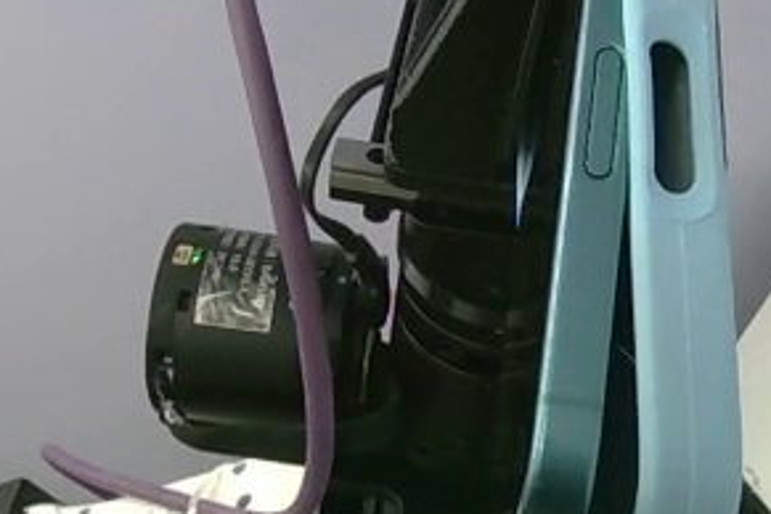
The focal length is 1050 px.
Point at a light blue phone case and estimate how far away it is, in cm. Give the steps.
Pixel: (679, 210)
Edges: (631, 178), (724, 178)
Size in pixels = 724 − 631 = 93 px
Actual size ≈ 1.2 cm
Depth = focal length × actual size ÷ size in pixels = 1050 × 1.2 ÷ 93 = 13.5 cm
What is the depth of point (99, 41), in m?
0.58
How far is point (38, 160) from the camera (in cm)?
60.5
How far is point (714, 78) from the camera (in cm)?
12.9
